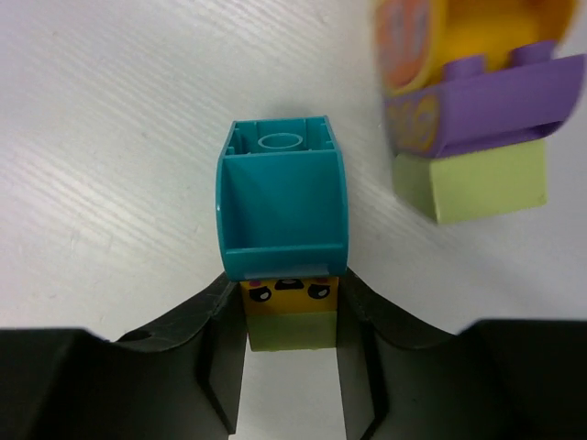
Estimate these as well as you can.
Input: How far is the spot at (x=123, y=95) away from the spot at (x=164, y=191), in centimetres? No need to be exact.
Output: 4 centimetres
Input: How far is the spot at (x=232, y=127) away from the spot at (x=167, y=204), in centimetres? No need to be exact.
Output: 5 centimetres
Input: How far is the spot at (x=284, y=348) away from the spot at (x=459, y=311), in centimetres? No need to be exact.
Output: 8 centimetres
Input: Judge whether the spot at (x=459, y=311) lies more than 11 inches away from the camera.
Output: no
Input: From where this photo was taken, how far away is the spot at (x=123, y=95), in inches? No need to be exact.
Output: 5 inches
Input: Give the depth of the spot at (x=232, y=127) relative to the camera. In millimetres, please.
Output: 113 millimetres
